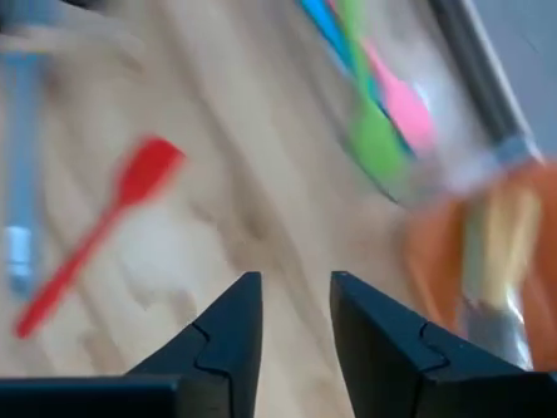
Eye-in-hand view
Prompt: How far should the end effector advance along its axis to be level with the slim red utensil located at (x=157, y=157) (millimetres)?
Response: 257mm

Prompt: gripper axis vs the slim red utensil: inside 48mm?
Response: Nope

